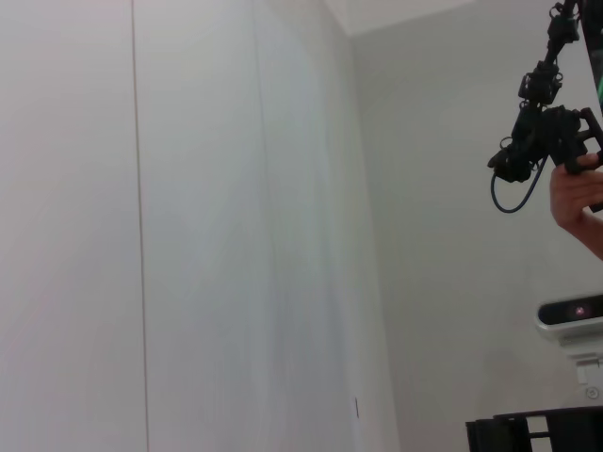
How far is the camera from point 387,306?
168.3 centimetres

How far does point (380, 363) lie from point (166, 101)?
102.1 centimetres

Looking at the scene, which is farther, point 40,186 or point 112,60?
point 112,60

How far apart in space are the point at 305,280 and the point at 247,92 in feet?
1.229

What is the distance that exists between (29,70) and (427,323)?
131.9 cm

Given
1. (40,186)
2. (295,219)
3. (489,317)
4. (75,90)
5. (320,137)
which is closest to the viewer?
(40,186)

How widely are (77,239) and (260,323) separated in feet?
1.313

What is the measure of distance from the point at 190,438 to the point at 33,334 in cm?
26.8

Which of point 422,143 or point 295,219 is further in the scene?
point 422,143

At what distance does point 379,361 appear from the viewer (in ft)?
5.037

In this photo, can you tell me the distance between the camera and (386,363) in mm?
1608

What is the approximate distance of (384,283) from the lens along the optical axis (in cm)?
169.4

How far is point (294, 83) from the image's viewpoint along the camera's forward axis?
4.152ft

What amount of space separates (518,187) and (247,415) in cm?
109.8

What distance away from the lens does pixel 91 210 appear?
0.597 m

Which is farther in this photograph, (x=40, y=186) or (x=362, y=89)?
(x=362, y=89)

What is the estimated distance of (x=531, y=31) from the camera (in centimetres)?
164.3

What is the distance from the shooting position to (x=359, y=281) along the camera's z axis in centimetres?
149.0

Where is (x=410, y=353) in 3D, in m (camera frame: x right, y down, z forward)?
(0.327, 0.356, 1.640)

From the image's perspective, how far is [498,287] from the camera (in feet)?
5.172

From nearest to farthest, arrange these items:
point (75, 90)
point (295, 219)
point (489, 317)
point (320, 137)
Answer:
point (75, 90), point (295, 219), point (320, 137), point (489, 317)

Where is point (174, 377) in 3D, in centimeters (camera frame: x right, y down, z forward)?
(-14.3, 17.6, 68.3)

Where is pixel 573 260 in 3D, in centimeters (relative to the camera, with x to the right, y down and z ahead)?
(72.9, 8.3, 152.1)
